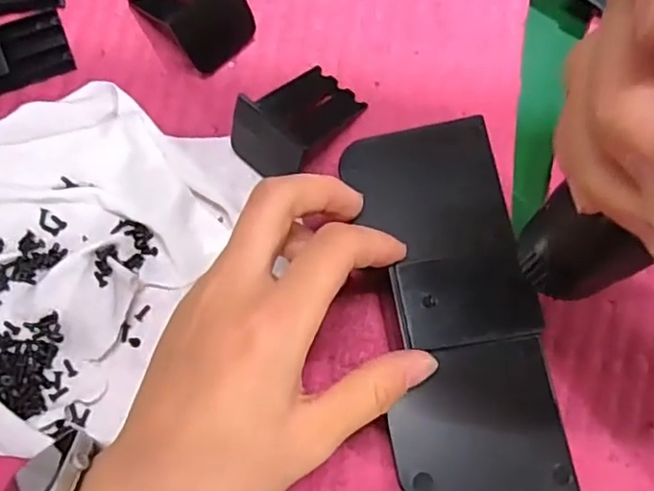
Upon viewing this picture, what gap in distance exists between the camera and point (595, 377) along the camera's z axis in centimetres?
27.1

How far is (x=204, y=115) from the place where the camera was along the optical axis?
30.8 cm

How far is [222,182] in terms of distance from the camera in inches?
11.67

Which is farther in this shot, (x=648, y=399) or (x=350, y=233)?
(x=648, y=399)

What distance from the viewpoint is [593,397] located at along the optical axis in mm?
268

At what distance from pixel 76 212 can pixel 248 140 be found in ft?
0.283

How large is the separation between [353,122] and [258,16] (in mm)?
77

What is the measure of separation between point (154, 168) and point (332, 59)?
10.5cm

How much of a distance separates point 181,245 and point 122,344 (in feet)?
0.167

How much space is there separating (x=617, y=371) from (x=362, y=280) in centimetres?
11.8

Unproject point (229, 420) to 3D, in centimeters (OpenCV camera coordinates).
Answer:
(-3.2, 5.6, 20.0)

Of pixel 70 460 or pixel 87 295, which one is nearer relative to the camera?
pixel 70 460

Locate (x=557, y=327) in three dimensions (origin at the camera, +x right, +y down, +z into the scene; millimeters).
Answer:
(102, 36, 276)

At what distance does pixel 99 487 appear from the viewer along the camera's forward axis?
0.214 metres

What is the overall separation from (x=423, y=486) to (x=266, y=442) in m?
0.071

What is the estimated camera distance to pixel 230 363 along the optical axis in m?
0.202

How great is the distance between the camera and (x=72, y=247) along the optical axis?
285mm

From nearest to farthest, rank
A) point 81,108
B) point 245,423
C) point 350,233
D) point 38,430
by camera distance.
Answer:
point 245,423 < point 350,233 < point 38,430 < point 81,108

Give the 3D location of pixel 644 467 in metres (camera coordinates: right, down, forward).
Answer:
(0.134, 0.093, 0.258)

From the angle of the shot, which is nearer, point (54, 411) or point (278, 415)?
point (278, 415)

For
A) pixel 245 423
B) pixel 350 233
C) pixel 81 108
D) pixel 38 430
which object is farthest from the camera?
pixel 81 108

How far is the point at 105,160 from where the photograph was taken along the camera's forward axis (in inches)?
11.45

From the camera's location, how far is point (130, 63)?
31.7 centimetres
